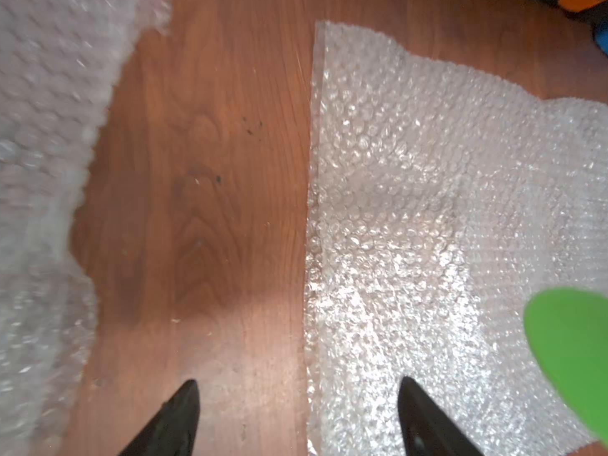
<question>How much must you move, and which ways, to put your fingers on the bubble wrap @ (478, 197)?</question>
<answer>13.6 centimeters right, 0.9 centimeters up, 14.1 centimeters forward</answer>
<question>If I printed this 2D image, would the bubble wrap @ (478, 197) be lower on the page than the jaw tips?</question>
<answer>no</answer>
